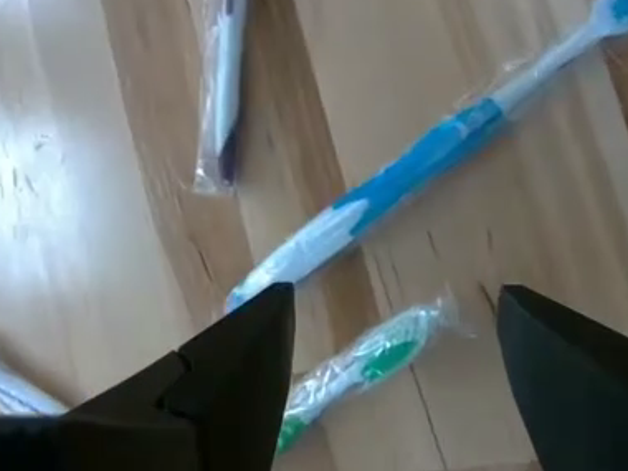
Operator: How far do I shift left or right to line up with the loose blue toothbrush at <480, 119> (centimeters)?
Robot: right: 3 centimeters
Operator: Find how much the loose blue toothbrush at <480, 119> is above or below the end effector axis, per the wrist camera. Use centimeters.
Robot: up: 3 centimeters
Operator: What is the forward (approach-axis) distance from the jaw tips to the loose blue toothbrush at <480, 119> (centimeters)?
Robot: approx. 7 centimeters
